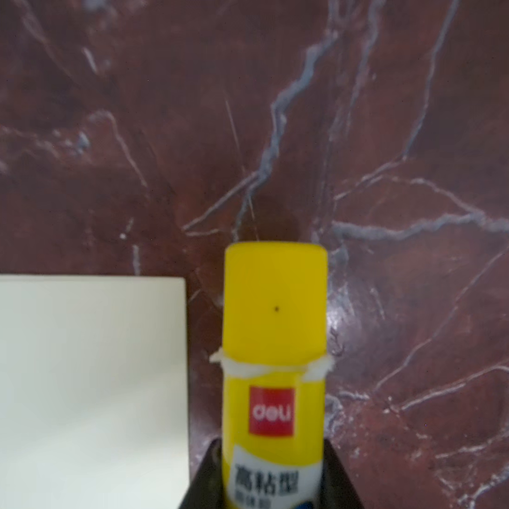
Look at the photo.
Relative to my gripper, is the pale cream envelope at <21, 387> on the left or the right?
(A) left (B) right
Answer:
A
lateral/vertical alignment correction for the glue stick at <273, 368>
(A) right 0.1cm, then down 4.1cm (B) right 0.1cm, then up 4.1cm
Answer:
B
